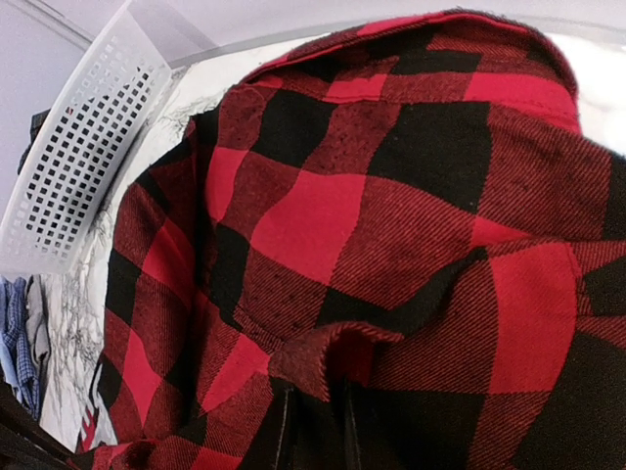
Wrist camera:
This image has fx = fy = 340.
The spot at pixel <194, 312> has a depth from the camera of 0.161 m.
The spot at pixel <491, 39> has a depth from the camera of 0.097 m.
The spot at pixel <351, 423> has a depth from the camera of 0.073 m.
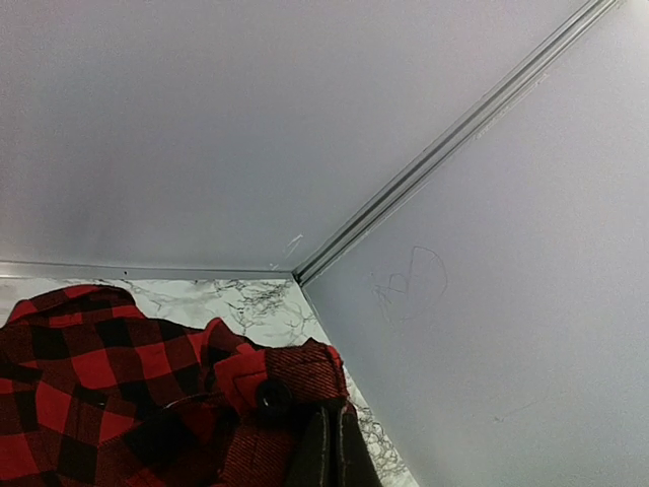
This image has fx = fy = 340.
The spot at pixel <377, 39> has a depth from the camera of 0.325 m.
The spot at pixel <409, 317> has a depth from the camera of 0.606 m.
The spot at pixel <425, 471> has a depth from the camera of 0.542 m.
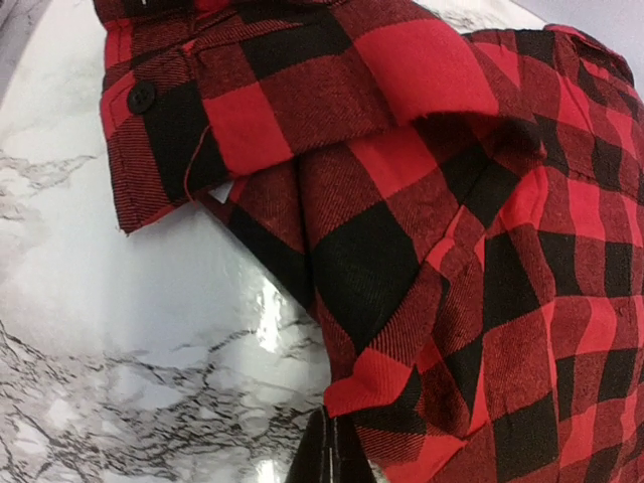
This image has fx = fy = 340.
The spot at pixel <468, 276> has a depth from the camera of 0.133 m.
The spot at pixel <455, 56> has a depth from the camera of 0.091 m.
The spot at pixel <200, 37> has a depth from the camera of 0.102 m.
